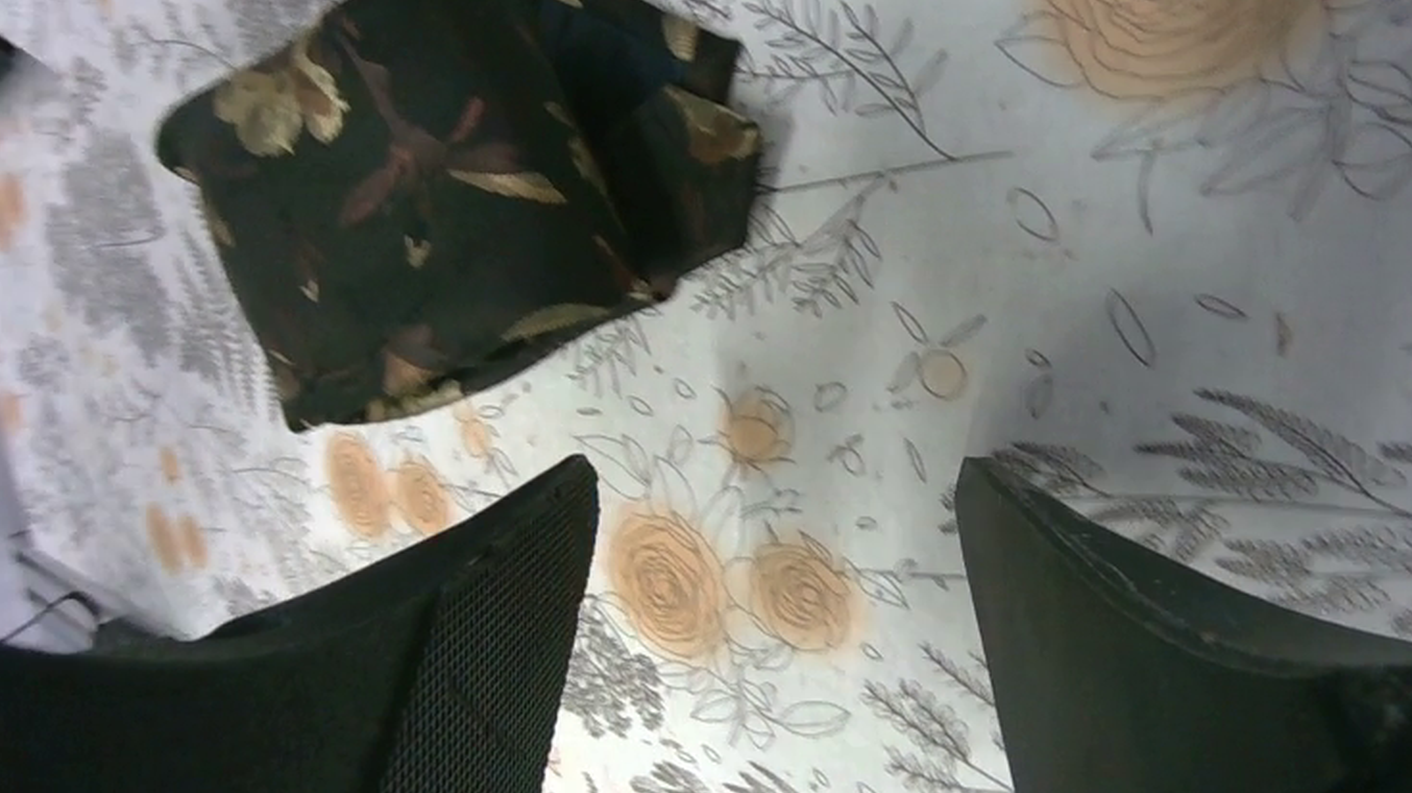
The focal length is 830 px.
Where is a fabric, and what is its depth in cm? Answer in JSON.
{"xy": [438, 237], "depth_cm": 14.6}
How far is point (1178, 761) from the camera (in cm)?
6.8
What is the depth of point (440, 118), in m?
0.142
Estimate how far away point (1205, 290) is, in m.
0.128
